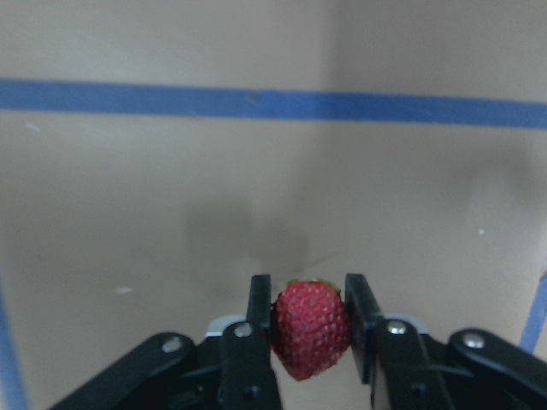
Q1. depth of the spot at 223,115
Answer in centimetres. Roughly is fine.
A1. Approximately 14 cm.

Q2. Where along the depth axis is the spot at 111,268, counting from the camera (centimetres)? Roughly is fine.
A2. Approximately 15 cm.

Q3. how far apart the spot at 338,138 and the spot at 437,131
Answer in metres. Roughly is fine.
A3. Approximately 0.04 m.

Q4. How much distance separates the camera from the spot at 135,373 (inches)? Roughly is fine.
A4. Approximately 4 in.

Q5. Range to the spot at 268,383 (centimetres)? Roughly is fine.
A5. Approximately 8 cm.

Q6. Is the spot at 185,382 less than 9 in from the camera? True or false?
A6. True.

